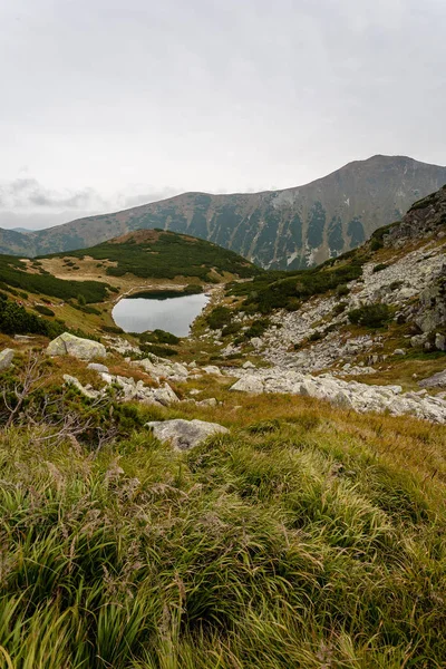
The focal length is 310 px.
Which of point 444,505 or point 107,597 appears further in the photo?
point 444,505

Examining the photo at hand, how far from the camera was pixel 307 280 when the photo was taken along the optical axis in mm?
46031

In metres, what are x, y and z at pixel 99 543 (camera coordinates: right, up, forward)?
(-1.01, -1.72, 2.52)

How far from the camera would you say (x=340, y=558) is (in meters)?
2.83

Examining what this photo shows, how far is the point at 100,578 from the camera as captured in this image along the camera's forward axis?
2289mm

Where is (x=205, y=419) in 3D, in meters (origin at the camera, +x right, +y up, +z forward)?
(-0.44, -2.17, 7.82)

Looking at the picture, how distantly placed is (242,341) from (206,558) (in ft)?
103

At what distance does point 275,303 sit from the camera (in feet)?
140

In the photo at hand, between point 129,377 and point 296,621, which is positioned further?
point 129,377

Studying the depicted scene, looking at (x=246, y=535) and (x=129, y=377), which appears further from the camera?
(x=129, y=377)

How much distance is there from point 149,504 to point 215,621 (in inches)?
43.0

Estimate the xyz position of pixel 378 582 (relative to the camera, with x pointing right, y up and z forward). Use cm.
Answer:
(131, -208, 258)

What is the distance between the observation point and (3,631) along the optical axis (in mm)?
1742

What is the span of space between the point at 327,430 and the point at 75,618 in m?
5.43

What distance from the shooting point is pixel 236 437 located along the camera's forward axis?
5.78m

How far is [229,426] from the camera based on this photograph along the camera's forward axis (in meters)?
7.36

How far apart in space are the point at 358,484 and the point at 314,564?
1.67 metres

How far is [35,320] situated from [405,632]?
61.1ft

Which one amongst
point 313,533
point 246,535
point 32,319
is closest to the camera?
point 246,535

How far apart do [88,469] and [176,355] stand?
92.6 feet

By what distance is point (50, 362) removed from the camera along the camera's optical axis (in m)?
9.69

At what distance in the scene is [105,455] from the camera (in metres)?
4.49

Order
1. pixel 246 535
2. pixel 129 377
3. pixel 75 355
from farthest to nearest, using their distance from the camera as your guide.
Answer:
pixel 75 355, pixel 129 377, pixel 246 535
